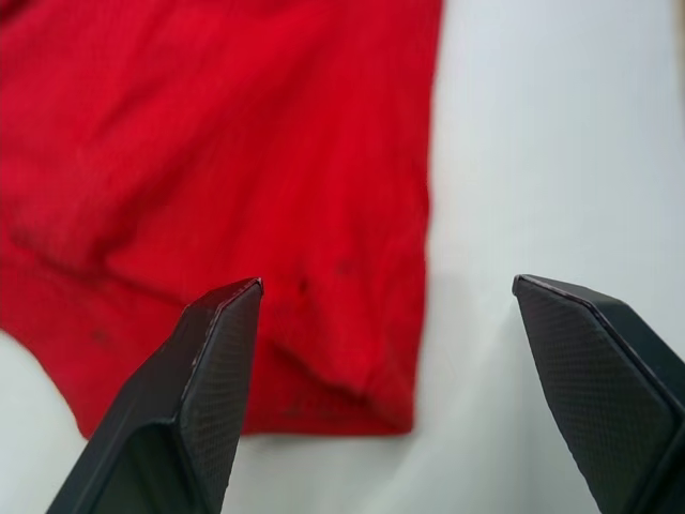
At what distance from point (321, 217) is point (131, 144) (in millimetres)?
61

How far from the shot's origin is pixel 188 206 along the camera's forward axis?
0.12m

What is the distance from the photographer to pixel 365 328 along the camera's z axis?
101 mm

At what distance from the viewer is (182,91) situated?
13.1 centimetres

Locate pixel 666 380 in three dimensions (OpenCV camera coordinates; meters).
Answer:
(0.046, 0.018, 0.059)

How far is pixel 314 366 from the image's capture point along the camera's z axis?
10.0 cm

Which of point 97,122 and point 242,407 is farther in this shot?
point 97,122

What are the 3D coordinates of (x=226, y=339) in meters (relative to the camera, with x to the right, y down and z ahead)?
(-0.020, 0.015, 0.074)

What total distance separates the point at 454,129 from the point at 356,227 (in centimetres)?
5.0

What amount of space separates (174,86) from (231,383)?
0.329 feet

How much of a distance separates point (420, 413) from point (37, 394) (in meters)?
0.11

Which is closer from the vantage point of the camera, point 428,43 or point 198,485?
point 198,485

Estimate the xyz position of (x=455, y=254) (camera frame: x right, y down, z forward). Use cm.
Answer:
(3.1, 0.0, 11.7)

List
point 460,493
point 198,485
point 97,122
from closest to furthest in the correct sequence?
point 198,485, point 460,493, point 97,122

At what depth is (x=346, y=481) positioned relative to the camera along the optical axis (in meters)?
0.10

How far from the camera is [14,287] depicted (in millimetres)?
120

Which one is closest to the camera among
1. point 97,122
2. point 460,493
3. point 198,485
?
point 198,485

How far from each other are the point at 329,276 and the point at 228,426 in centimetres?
4.4

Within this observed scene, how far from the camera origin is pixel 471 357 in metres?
0.11

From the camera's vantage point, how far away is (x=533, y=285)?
9.3 cm

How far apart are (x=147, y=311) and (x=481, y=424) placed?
0.09 meters

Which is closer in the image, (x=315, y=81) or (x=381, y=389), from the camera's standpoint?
(x=381, y=389)

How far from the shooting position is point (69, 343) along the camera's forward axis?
11.6cm
